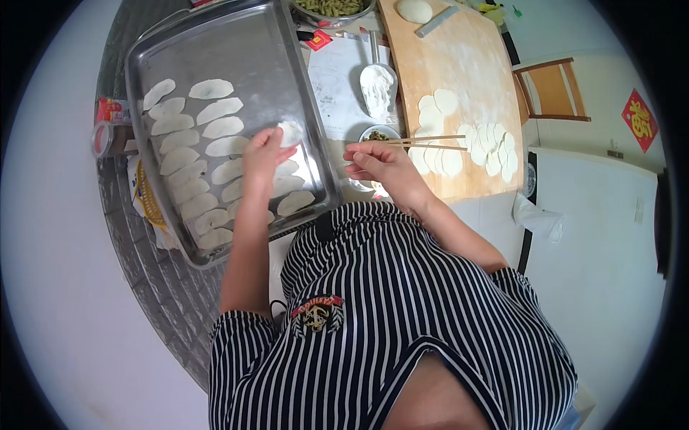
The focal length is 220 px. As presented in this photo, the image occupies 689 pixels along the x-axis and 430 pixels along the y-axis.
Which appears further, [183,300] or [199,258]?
[183,300]

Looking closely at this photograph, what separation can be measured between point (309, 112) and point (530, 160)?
7.744 feet

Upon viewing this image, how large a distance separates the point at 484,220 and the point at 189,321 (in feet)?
6.965

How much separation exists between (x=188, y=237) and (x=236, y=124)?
28.3 cm

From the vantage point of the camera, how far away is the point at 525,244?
176.6 centimetres

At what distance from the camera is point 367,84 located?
0.489 metres

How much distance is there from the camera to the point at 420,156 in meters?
0.533

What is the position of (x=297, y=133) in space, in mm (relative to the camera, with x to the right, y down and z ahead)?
(-72, -169, 390)

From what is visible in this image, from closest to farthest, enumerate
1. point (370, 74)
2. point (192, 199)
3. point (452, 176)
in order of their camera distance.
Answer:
1. point (192, 199)
2. point (370, 74)
3. point (452, 176)

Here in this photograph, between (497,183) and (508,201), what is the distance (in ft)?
4.901

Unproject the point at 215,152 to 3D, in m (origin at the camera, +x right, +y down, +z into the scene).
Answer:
(-0.266, -0.155, 0.417)

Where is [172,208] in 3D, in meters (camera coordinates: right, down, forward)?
(-0.372, -0.031, 0.402)

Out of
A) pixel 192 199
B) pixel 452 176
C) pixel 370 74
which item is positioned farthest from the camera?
pixel 452 176

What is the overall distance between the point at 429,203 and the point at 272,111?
39.1 cm

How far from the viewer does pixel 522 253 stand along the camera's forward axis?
1834 millimetres

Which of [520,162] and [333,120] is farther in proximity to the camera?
[520,162]

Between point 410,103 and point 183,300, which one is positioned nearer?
point 410,103

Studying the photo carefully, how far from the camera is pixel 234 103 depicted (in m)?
0.398

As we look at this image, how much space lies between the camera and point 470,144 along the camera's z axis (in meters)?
0.540

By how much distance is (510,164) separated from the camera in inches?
23.23

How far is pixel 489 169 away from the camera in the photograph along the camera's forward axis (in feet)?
1.894

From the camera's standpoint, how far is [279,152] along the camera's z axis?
0.394 meters

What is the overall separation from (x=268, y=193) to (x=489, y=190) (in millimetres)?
683
